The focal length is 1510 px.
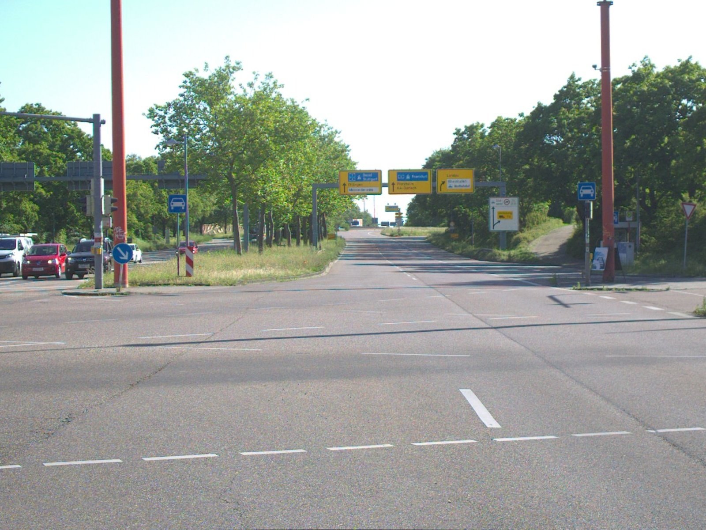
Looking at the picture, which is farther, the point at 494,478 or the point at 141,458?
the point at 141,458

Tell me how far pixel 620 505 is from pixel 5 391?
8.34 m

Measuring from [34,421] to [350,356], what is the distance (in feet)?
24.6

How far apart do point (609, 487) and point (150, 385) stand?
24.1 ft

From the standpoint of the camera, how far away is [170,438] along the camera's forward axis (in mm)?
11807

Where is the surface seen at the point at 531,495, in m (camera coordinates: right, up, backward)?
(1.10, -1.42, -9.39)

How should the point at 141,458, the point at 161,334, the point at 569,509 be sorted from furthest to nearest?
the point at 161,334 → the point at 141,458 → the point at 569,509

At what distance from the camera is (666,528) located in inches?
330

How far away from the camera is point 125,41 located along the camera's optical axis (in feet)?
157

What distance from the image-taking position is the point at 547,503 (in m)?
9.04

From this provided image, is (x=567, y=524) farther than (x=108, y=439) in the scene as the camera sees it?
No

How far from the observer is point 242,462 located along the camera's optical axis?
10.7 meters

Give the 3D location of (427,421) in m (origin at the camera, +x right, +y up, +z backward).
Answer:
(0.64, -1.34, -13.00)

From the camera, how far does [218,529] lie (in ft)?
27.1

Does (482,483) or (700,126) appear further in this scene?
(700,126)

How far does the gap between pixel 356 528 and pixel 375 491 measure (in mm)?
1259

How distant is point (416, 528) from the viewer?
27.1ft

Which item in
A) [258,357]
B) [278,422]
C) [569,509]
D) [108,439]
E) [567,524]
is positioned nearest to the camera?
[567,524]

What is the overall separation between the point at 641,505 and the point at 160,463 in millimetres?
3502

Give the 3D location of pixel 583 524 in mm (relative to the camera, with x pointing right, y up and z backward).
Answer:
(1283, -1436, -8448)

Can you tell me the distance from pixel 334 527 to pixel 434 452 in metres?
3.04

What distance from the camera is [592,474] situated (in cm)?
1034

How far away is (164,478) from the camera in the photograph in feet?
32.7
